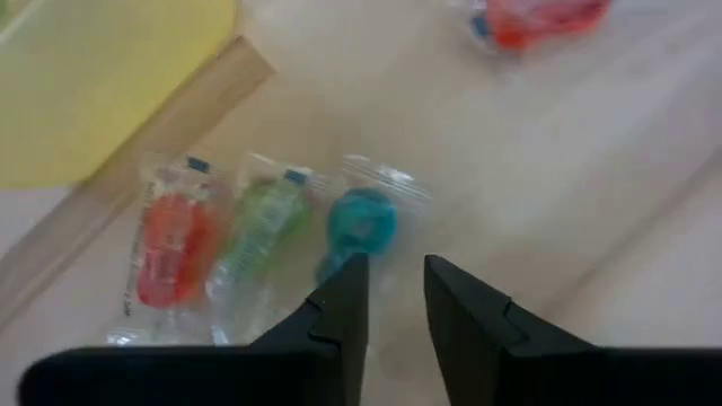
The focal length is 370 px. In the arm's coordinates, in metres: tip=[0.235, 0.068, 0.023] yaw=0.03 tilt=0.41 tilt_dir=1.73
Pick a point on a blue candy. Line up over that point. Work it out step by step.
Blue candy: at (361, 222)
Going straight down, the gripper lands at: (395, 260)
Error right in the image ≈ -0.013 m
Error up in the image ≈ 0.014 m
Image right, in the arm's axes = (cos(yaw), sin(yaw)) = (cos(0.03), sin(0.03)) = (1.000, 0.030)
Image up, in the arm's axes = (-sin(yaw), cos(yaw)) = (-0.030, 1.000)
Move = error right × image right + error up × image up = -0.013 × (1.000, 0.030) + 0.014 × (-0.030, 1.000) = (-0.013, 0.014) m
Goal = tip + move = (0.235, 0.068) + (-0.013, 0.014) = (0.222, 0.082) m
Length of the move = √((-0.013)² + 0.014²) = 0.019 m
Lined up to begin with (within 0.02 m)? 0.019 < 0.02, so yes
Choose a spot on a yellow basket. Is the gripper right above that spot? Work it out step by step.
Yellow basket: at (102, 79)
Going straight down, the gripper lands at: (395, 260)
Error right in the image ≈ -0.094 m
Error up in the image ≈ 0.061 m
Image right, in the arm's axes = (cos(yaw), sin(yaw)) = (cos(0.03), sin(0.03)) = (1.000, 0.030)
Image up, in the arm's axes = (-sin(yaw), cos(yaw)) = (-0.030, 1.000)
Move = error right × image right + error up × image up = -0.094 × (1.000, 0.030) + 0.061 × (-0.030, 1.000) = (-0.096, 0.058) m
Goal = tip + move = (0.235, 0.068) + (-0.096, 0.058) = (0.139, 0.126) m
Length of the move = √((-0.096)² + 0.058²) = 0.112 m
Lined up (within 0.02 m)? 0.112 ≥ 0.02, so no
